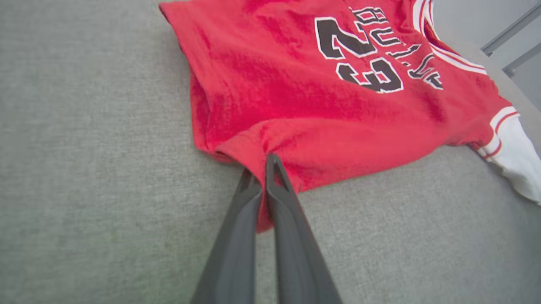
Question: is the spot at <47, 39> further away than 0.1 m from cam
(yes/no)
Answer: Yes

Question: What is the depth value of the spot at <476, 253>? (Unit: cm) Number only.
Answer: 15.5

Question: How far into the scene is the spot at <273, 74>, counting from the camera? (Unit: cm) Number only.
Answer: 14.5

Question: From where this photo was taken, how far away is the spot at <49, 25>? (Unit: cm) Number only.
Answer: 14.3

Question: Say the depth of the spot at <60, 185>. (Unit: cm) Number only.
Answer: 10.0

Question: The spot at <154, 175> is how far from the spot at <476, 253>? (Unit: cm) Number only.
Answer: 24.1

